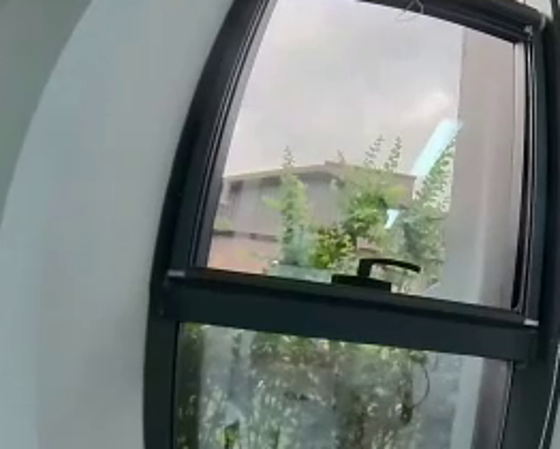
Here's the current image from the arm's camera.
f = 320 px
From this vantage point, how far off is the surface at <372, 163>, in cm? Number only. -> 67.6
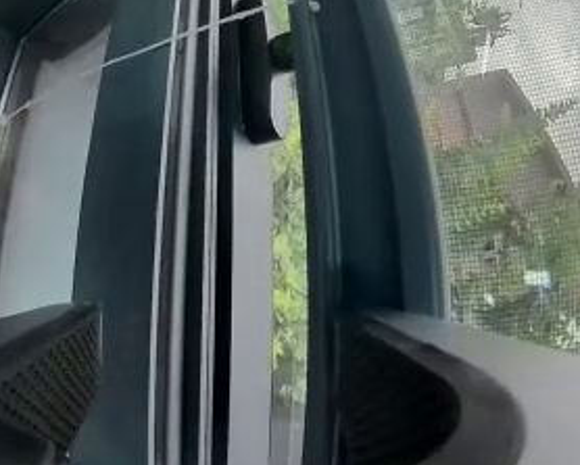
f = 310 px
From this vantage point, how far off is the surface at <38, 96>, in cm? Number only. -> 50.0
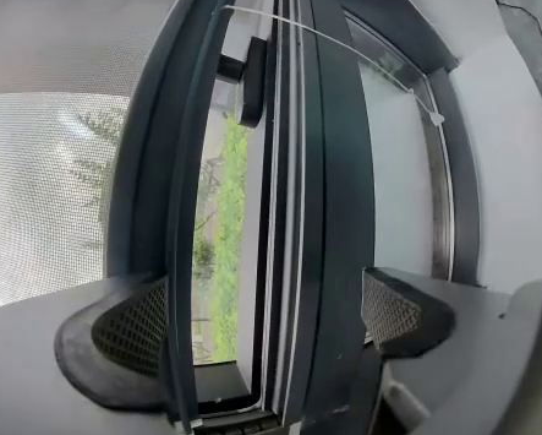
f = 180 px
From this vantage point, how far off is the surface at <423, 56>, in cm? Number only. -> 35.6
